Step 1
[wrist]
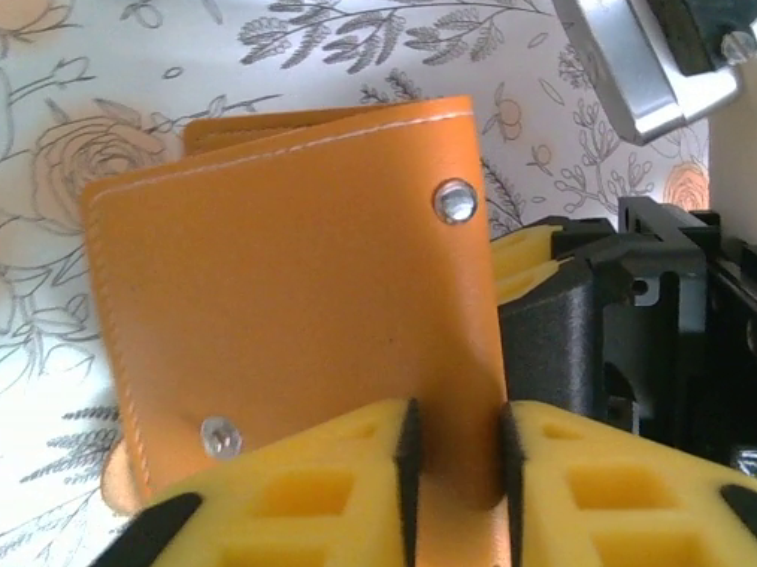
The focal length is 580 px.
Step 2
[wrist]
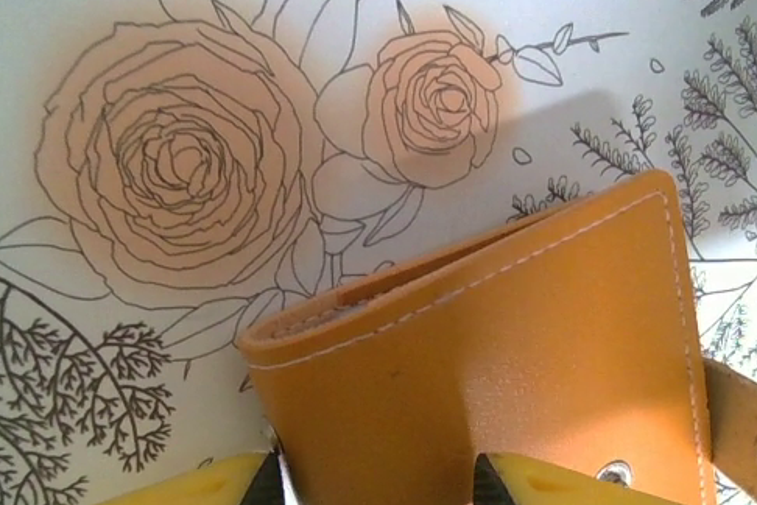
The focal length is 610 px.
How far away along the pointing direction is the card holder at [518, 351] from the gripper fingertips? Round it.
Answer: Still 1cm.
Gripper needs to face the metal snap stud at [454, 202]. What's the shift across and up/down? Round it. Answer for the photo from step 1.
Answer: Move the gripper 0cm left and 4cm up.
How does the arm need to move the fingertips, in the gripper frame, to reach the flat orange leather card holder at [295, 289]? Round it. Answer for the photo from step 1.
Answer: 3cm left, 2cm up and 1cm forward in the gripper frame.
